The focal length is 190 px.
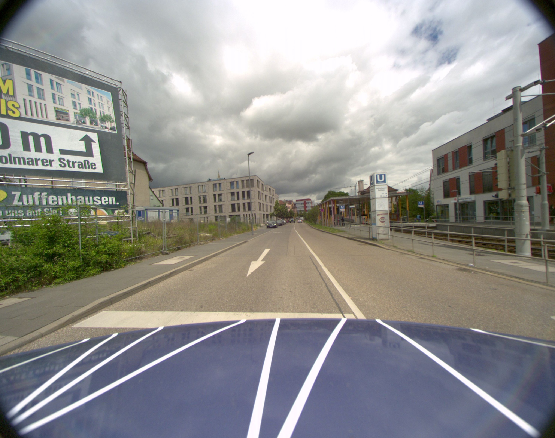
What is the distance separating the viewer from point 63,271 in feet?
16.2

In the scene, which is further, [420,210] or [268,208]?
[268,208]

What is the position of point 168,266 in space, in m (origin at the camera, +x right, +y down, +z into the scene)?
(-3.90, 1.61, 6.90)

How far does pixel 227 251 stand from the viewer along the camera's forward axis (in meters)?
10.2

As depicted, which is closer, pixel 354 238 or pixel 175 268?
pixel 175 268

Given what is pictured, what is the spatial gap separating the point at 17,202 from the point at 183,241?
19.7ft

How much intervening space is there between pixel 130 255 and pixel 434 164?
43.0 metres

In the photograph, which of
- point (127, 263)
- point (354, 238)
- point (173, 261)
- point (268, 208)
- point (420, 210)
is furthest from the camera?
point (268, 208)

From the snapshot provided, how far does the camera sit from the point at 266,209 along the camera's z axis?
6690cm

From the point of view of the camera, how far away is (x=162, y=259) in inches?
328

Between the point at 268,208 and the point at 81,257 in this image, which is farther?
the point at 268,208

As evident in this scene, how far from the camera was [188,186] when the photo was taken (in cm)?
6277

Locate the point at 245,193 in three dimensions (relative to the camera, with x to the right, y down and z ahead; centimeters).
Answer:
(-965, -820, 5705)

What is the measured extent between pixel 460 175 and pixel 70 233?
3990cm

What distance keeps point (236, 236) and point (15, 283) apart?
15225 mm

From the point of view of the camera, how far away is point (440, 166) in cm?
3287

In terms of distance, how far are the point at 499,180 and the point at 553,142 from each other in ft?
63.5

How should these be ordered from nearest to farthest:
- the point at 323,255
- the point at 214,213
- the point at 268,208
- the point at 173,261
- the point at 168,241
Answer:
the point at 173,261 → the point at 323,255 → the point at 168,241 → the point at 214,213 → the point at 268,208

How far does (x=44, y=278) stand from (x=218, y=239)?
10539 millimetres

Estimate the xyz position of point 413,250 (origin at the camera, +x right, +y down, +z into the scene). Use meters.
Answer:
(6.47, 1.40, 9.33)

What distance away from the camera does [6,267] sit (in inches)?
167

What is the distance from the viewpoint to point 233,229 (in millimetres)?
22108

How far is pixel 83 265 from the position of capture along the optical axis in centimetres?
540
